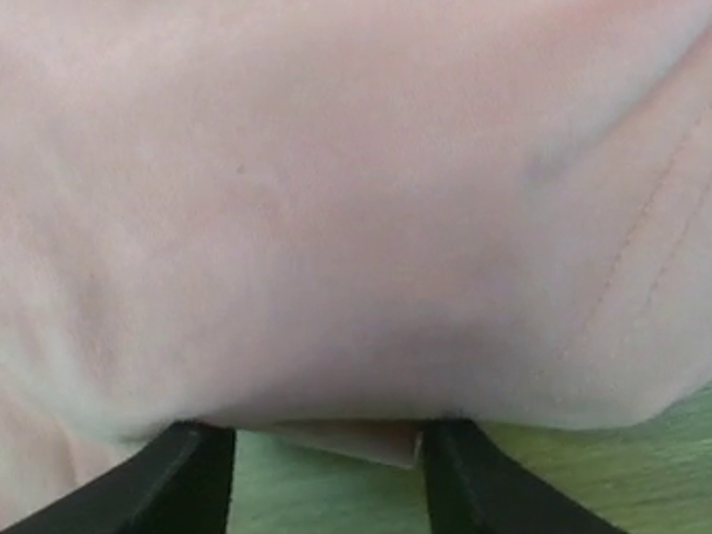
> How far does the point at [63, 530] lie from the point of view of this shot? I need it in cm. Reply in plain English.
In this image, the depth of the point at [63, 530] is roughly 8.5 cm.
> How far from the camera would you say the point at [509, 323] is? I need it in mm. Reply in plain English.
The range from the camera to the point at [509, 323] is 131 mm.
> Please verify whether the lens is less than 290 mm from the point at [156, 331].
yep
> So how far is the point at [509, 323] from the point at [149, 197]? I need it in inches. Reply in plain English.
The distance separating the point at [509, 323] and the point at [149, 197] is roughly 2.4 in.
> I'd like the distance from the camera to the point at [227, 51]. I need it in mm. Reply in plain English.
The point at [227, 51] is at a depth of 127 mm.
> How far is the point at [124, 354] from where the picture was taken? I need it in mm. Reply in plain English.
In camera coordinates, the point at [124, 354] has a depth of 133 mm.
